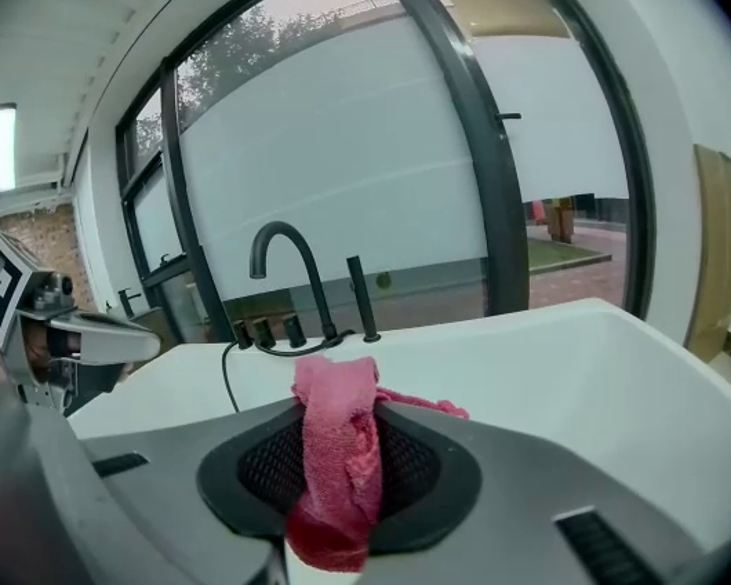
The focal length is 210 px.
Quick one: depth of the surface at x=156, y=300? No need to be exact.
1.31 metres
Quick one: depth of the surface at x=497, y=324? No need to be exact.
0.41 metres
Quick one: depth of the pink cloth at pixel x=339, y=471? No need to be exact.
0.08 metres
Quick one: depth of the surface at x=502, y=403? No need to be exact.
0.39 metres
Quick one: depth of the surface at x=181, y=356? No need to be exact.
0.61 metres
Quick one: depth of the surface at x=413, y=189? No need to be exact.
0.80 metres
